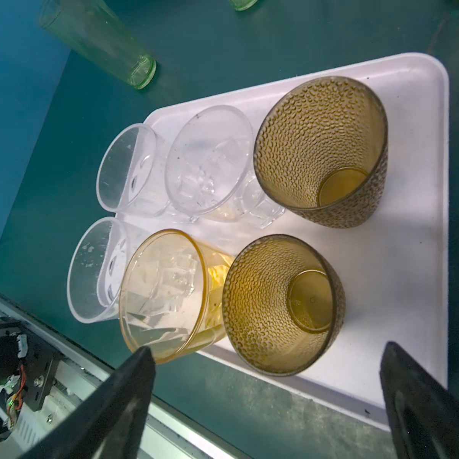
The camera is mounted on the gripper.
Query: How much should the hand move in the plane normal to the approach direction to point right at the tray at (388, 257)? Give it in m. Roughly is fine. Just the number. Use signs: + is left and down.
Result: -0.10, 0.03
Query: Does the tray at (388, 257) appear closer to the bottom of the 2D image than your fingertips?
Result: no
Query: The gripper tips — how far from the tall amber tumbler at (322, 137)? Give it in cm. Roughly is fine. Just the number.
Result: 16
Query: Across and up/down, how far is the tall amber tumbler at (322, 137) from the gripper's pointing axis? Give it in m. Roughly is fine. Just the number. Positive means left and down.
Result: -0.05, -0.05
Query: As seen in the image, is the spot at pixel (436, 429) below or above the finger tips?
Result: below
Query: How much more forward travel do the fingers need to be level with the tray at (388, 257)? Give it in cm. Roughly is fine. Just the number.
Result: 11
